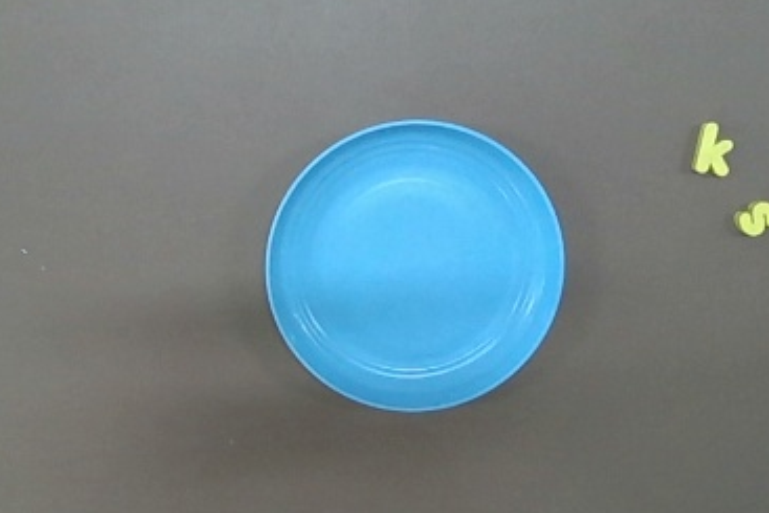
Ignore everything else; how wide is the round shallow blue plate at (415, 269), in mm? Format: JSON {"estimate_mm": 196}
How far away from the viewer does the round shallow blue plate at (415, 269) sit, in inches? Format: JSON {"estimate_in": 21.9}
